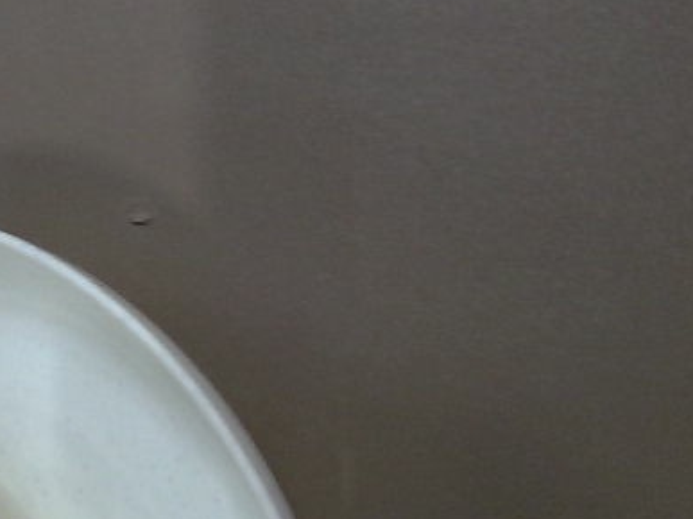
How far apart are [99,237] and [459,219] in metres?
0.083

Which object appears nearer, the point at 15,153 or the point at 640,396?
the point at 640,396

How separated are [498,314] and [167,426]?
0.074m

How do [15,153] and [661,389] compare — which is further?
[15,153]

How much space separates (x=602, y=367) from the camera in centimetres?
17.3

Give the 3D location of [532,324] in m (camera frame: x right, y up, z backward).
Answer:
(0.038, -0.014, -0.175)

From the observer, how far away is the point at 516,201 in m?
0.175

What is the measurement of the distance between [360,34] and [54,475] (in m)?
0.119

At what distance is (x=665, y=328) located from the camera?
17.1 cm

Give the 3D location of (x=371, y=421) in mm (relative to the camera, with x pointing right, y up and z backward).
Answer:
(5, -36, -181)

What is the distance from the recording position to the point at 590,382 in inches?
6.84

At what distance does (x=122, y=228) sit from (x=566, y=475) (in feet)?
0.367

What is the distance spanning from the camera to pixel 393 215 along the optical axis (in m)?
0.179

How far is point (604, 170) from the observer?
172mm

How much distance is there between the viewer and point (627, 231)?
0.172 m

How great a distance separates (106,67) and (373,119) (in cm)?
6.3

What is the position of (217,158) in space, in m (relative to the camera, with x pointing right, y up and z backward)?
(-0.029, 0.023, -0.185)

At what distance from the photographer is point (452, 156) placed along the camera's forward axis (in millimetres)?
177

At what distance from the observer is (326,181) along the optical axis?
0.595 feet

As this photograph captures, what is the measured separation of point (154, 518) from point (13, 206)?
8.2 cm
